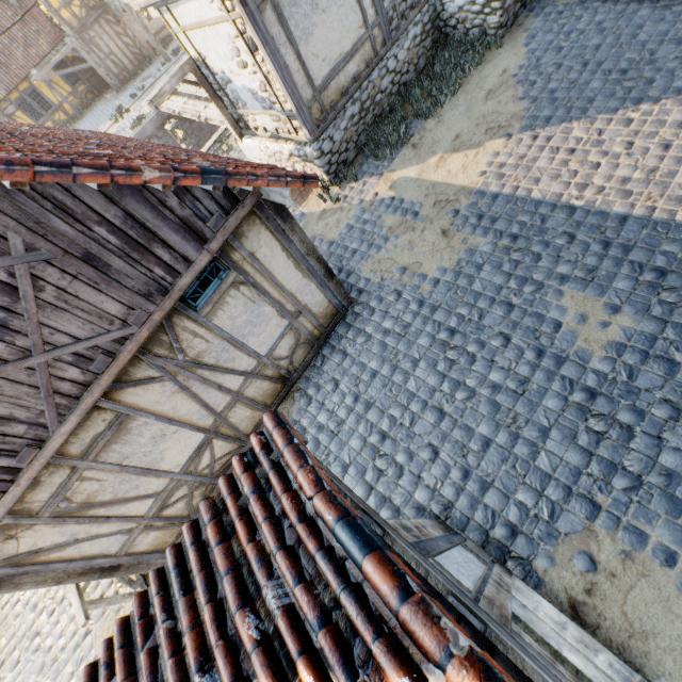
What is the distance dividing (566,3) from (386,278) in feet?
25.8

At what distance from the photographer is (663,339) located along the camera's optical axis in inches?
170

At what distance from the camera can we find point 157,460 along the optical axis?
16.0 feet

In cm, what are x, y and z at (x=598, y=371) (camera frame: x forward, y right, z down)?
(446, 337, 40)

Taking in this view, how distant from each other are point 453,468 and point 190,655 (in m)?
3.74

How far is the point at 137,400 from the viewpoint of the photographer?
4.29 meters

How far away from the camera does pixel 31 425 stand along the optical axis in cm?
332

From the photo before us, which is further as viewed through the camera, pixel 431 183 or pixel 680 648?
pixel 431 183

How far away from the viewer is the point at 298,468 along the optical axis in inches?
78.4

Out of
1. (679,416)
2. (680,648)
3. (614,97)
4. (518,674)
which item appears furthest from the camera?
(614,97)

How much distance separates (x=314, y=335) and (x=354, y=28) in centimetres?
672

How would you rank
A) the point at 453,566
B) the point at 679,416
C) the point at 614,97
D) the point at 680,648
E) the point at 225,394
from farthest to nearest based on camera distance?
the point at 614,97
the point at 225,394
the point at 679,416
the point at 680,648
the point at 453,566

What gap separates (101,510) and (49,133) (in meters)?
5.16

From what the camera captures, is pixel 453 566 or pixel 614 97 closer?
pixel 453 566

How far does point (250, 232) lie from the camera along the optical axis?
14.6 ft

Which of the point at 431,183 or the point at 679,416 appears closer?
the point at 679,416

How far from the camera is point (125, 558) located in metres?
5.17

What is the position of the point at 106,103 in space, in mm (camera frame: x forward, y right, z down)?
(21750, -14987, -15123)

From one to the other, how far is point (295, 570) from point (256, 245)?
3894mm

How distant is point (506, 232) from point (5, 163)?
626 centimetres

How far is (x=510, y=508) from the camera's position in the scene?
422cm

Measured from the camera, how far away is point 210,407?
16.9 feet

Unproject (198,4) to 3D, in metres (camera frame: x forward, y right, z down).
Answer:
(6.33, -2.64, -6.24)
